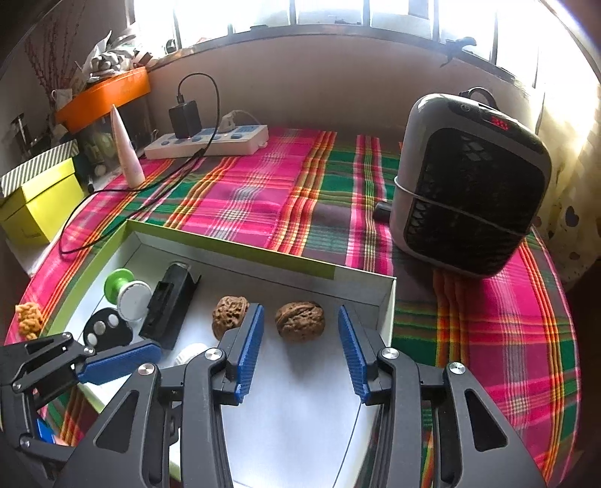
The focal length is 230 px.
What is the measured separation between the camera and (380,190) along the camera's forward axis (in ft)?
0.81

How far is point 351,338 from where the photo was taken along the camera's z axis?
0.297 ft

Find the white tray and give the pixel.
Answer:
(301,413)

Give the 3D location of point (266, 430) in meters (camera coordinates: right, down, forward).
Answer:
(-0.018, 0.102, 0.102)

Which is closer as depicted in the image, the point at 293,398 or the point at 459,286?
the point at 293,398

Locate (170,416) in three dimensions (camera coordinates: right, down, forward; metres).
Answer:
(-0.048, 0.062, 0.060)

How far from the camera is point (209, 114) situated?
433 mm

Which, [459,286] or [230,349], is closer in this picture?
[230,349]

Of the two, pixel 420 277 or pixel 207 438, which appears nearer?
pixel 207 438

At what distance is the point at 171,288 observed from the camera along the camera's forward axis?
0.14 metres

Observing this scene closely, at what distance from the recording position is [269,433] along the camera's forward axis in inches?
3.98

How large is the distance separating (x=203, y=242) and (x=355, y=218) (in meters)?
0.14

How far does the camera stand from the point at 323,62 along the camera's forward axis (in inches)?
12.62

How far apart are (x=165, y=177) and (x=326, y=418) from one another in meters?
0.35

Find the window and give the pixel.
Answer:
(339,15)

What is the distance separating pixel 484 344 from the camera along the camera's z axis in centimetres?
12.2

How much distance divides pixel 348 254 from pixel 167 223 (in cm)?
19.1

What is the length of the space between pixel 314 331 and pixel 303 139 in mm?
324

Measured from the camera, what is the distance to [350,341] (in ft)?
0.30
